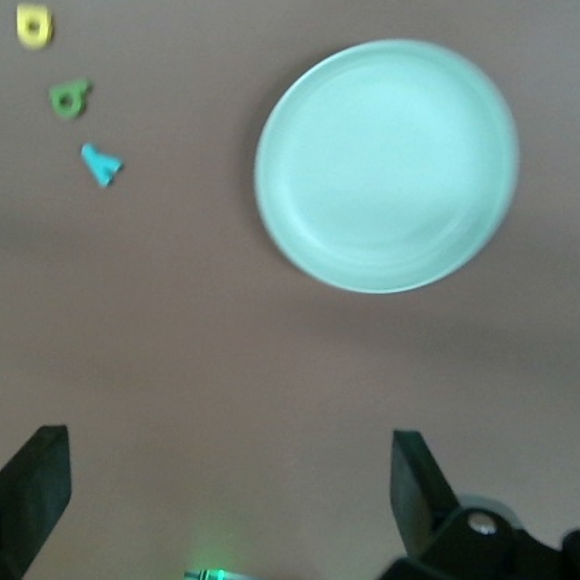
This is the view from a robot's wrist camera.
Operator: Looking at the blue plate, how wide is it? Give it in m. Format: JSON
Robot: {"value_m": 0.200}
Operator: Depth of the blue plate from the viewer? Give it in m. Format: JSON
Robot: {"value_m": 0.439}
